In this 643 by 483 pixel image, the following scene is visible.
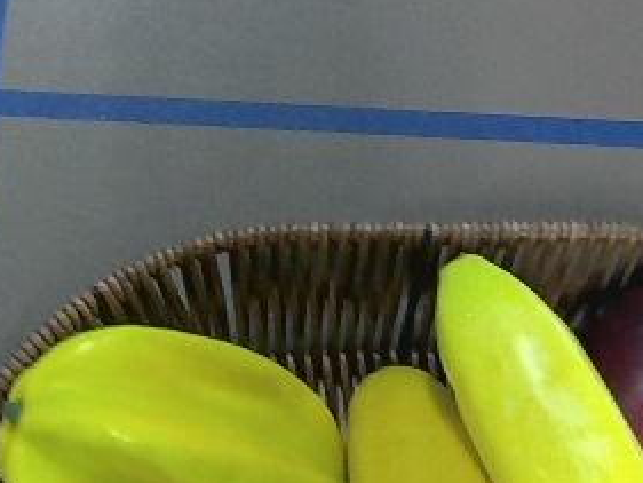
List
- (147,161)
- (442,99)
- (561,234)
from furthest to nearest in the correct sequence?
(442,99) → (147,161) → (561,234)

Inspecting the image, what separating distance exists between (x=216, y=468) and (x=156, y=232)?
11.1cm

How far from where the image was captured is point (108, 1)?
0.36 metres

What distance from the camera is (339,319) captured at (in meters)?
0.31

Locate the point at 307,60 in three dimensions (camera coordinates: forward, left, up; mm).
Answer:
(373, 5, 64)

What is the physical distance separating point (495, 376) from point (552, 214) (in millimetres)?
141

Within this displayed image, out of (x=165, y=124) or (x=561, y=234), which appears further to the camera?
(x=165, y=124)

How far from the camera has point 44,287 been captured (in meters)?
0.34

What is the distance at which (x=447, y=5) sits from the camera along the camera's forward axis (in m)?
0.39

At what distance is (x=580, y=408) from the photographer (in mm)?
240

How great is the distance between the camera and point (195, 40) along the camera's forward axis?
1.200 ft

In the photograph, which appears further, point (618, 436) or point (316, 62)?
point (316, 62)

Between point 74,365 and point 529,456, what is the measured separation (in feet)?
0.35

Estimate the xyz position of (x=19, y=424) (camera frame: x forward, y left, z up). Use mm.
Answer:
(252, 73, -45)

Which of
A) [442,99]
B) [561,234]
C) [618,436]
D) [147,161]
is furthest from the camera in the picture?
[442,99]

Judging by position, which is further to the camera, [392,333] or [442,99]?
[442,99]

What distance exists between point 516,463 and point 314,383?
3.33 inches

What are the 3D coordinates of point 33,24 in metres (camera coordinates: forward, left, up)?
(0.355, 0.100, 0.076)

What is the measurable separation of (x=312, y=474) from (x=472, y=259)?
66mm

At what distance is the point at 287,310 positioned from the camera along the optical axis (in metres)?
0.31

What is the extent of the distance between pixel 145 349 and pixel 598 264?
12.8 cm

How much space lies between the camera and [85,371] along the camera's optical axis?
0.851 ft

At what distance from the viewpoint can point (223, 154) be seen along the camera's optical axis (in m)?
0.36
